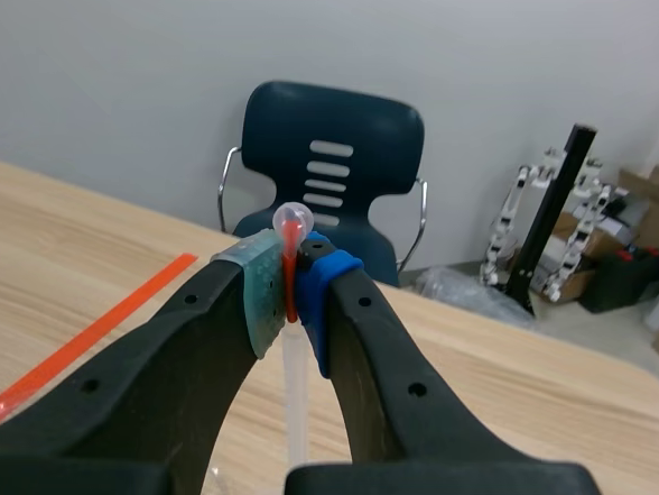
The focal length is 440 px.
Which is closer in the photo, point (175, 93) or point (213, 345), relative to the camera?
point (213, 345)

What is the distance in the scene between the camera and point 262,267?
0.358 ft

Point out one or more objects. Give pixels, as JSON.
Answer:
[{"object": "dropper", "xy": [295, 216]}]

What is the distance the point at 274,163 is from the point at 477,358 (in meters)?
0.822

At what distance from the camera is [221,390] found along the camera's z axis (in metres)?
0.094

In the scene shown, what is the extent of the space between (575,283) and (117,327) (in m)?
1.864

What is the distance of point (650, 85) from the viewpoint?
1527 millimetres

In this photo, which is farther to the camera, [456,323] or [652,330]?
[652,330]

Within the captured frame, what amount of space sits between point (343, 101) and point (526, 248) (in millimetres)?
1071

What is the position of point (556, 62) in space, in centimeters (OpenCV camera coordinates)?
(72.7, -59.3, 137.6)

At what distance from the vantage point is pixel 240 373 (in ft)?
0.337

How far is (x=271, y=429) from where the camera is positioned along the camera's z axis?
34.2 centimetres

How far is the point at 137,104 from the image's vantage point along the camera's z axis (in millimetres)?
1075

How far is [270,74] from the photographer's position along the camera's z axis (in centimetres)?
113.4

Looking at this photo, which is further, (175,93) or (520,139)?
(520,139)

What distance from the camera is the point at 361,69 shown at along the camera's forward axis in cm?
120.4

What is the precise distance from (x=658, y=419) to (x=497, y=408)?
168 millimetres

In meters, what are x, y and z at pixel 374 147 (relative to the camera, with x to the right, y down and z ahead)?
(0.114, -0.251, 1.102)
